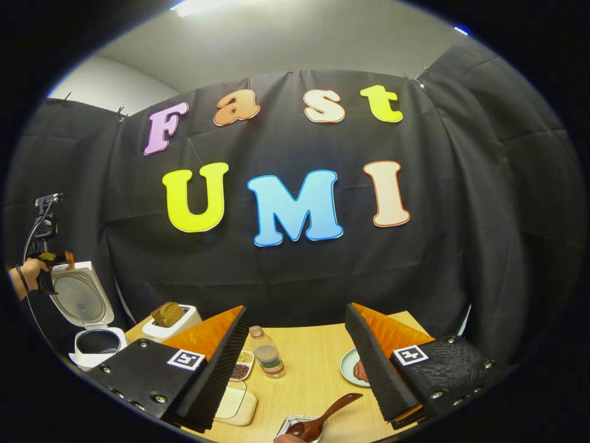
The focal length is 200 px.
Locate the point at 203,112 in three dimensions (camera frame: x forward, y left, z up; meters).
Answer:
(0.764, 0.452, 0.614)

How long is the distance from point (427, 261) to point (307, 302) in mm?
551

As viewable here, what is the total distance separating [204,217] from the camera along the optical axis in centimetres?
74.2

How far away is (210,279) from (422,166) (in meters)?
1.093

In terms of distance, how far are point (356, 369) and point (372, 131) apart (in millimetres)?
1001

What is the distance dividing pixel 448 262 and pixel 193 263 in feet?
3.706

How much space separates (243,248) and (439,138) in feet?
3.673

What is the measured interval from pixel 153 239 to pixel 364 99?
1284 mm

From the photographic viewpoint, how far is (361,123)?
2.532 ft

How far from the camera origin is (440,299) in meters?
0.670

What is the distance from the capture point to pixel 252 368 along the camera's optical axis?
405 millimetres

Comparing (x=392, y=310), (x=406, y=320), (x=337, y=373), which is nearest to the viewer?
(x=337, y=373)

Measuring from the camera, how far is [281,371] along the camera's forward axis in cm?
36.5

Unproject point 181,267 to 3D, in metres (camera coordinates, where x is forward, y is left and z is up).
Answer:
(0.748, 0.500, -0.226)

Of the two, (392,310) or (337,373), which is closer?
(337,373)

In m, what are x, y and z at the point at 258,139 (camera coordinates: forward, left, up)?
(0.766, 0.154, 0.393)

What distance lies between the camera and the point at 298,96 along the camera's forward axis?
788 mm

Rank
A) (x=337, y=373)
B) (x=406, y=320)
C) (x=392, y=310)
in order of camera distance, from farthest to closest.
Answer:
(x=392, y=310) → (x=406, y=320) → (x=337, y=373)

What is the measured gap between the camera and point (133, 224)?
2.386 feet

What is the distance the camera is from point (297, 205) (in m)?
0.747

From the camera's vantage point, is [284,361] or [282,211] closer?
[284,361]

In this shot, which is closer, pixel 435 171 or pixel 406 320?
pixel 406 320

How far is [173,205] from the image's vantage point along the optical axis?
2.425 ft
